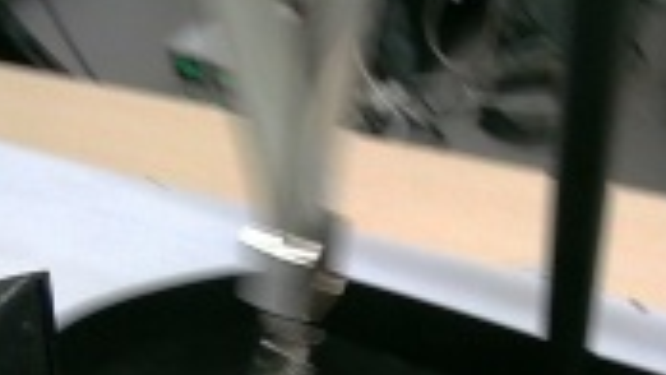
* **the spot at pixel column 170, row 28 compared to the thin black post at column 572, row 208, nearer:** The thin black post at column 572, row 208
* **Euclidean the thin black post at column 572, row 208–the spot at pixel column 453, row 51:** 167.1cm
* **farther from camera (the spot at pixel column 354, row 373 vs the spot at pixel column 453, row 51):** The spot at pixel column 453, row 51
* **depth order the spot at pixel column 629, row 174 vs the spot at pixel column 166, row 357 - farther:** The spot at pixel column 629, row 174
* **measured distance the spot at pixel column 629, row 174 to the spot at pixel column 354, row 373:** 126.2cm
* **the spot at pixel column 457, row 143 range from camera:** 161.1cm
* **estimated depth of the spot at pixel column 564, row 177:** 16.2cm
